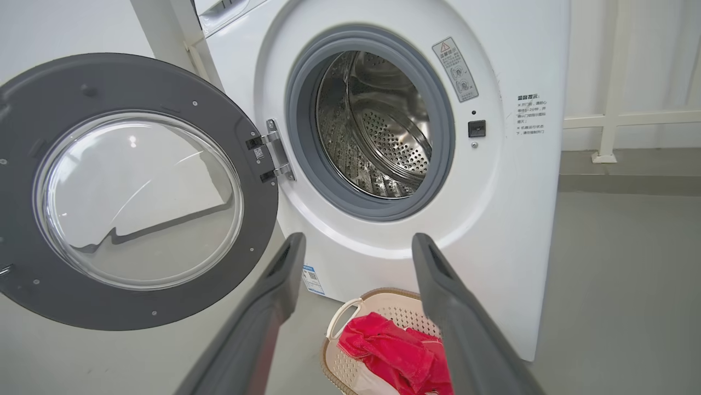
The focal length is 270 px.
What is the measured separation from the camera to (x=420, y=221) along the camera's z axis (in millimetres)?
481

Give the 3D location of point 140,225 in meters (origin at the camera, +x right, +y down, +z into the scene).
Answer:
(-0.325, 0.046, 0.424)

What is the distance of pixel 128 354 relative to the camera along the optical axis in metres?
0.764

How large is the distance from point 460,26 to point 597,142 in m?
0.999

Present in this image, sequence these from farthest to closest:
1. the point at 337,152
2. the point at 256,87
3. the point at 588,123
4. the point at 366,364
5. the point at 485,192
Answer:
the point at 588,123, the point at 337,152, the point at 256,87, the point at 366,364, the point at 485,192

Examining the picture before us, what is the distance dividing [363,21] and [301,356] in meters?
0.677

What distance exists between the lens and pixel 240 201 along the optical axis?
0.523 metres

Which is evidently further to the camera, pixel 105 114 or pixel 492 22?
pixel 105 114

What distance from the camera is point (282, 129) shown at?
552mm

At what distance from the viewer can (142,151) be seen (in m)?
0.410

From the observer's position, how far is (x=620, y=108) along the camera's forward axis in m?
0.834

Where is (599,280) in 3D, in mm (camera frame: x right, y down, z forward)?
(590, 192, 595)

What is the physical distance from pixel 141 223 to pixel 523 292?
0.610 meters

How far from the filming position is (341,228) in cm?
60.4

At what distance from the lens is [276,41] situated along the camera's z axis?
45.4 centimetres

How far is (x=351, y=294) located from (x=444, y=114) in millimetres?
489

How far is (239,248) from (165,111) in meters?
0.275

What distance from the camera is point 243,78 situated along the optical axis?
51.2 centimetres

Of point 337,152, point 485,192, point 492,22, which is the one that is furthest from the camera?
point 337,152

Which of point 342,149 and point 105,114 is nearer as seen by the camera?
point 105,114

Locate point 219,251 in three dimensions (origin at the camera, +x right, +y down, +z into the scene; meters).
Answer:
(-0.241, 0.104, 0.514)

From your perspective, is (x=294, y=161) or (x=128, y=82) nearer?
(x=128, y=82)

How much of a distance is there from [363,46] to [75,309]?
0.576 meters
